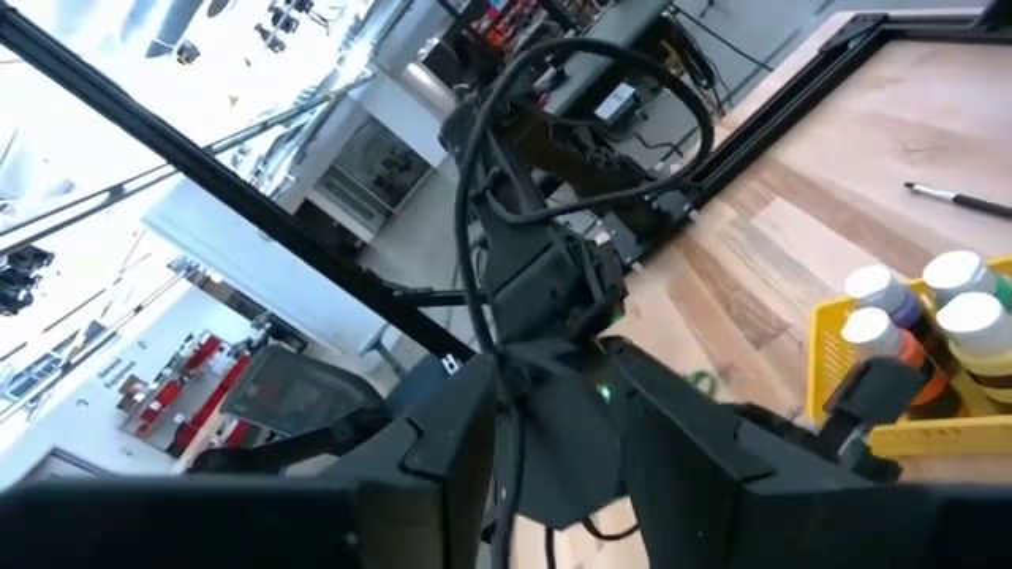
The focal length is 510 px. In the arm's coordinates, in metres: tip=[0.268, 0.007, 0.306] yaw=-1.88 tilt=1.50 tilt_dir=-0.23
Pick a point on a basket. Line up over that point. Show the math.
Basket: at (971, 435)
Where the gripper would land: below the image
Error right in the image ≈ 0.073 m
Error up in the image ≈ 0.136 m
Image right, in the arm's axes = (cos(yaw), sin(yaw)) = (cos(-1.88), sin(-1.88)) = (-0.304, -0.953)
Image up, in the arm's axes = (-sin(yaw), cos(yaw)) = (0.953, -0.304)
Move = error right × image right + error up × image up = 0.073 × (-0.304, -0.953) + 0.136 × (0.953, -0.304) = (0.107, -0.111) m
Target = tip + move = (0.268, 0.007) + (0.107, -0.111) = (0.375, -0.104) m
Distance to move = √(0.107² + (-0.111)²) = 0.154 m
Lined up to begin with (within 0.02 m)? 0.154 ≥ 0.02, so no
